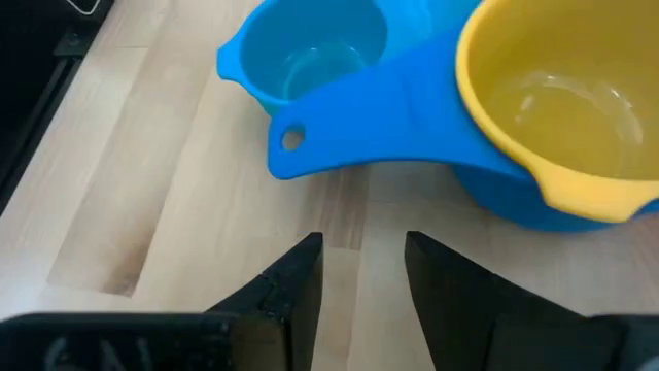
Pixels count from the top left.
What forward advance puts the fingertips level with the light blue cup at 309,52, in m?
around 0.077 m

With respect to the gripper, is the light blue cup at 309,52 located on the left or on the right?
left

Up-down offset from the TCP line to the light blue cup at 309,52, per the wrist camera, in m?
up: 0.060 m

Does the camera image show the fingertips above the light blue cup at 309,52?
no

